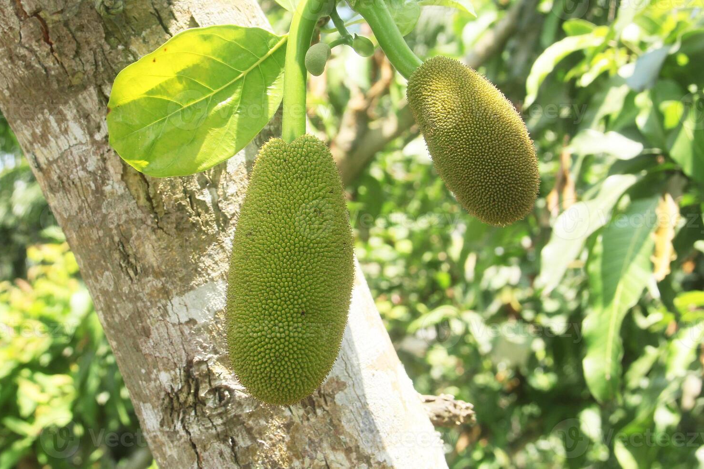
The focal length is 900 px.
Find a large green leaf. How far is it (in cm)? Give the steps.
Location: (615, 292)
Endpoints: (594, 396), (637, 200)
Size in pixels = √((637 - 594)² + (396 - 200)²) = 201 px
Real size ≈ 24.5 cm
Depth = focal length · real size / size in pixels = 900 · 24.5 / 201 = 109.7 cm
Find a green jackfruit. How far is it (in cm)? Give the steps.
Location: (289, 273)
Endpoints: (278, 403), (304, 135)
Size in pixels = √((304 - 278)² + (403 - 135)²) = 269 px
Real size ≈ 19.8 cm
Depth = focal length · real size / size in pixels = 900 · 19.8 / 269 = 66.2 cm
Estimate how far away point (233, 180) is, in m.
0.797
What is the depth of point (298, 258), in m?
0.660
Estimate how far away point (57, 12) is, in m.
0.765
